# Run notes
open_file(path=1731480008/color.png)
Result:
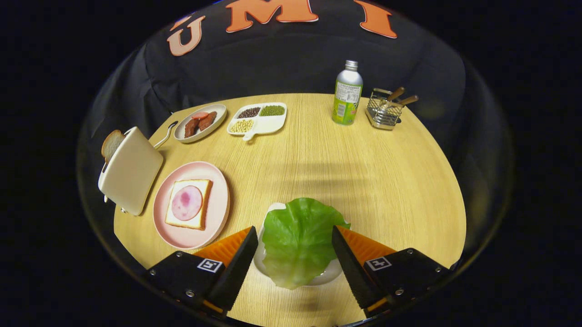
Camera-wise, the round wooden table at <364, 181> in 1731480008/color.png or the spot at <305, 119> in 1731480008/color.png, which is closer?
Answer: The round wooden table at <364, 181> in 1731480008/color.png.
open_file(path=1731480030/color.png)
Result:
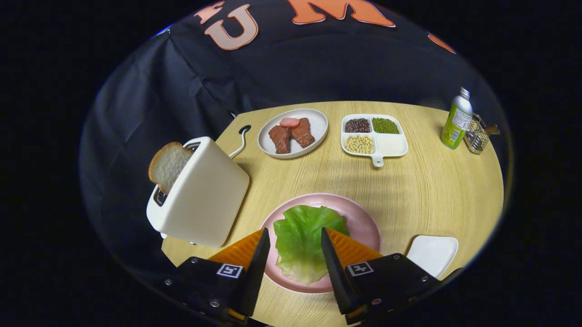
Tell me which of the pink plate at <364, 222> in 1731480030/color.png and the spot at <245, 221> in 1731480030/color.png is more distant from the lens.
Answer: The spot at <245, 221> in 1731480030/color.png.
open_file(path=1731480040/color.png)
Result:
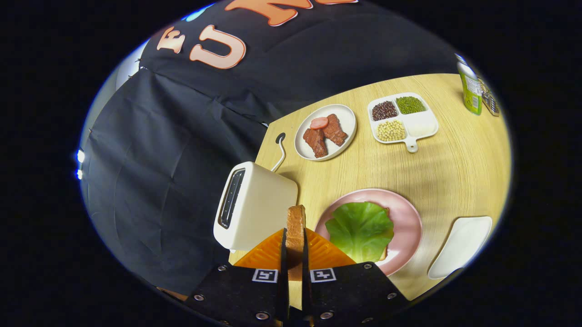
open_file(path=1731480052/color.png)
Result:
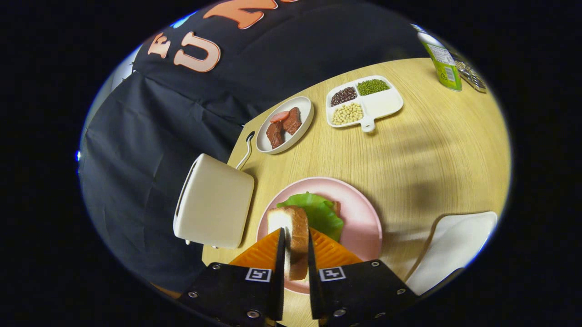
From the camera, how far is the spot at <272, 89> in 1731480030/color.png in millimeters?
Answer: 659 mm.
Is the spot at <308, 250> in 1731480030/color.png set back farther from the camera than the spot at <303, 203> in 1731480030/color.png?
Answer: No.
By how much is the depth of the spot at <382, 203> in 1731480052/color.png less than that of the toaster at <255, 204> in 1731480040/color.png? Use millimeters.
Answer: 116 mm.
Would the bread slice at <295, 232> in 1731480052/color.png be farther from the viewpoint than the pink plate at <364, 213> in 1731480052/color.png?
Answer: No.
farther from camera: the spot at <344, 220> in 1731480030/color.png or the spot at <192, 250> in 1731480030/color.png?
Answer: The spot at <192, 250> in 1731480030/color.png.
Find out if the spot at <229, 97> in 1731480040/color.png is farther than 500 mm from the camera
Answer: Yes.
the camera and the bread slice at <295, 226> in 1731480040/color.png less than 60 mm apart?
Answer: No.
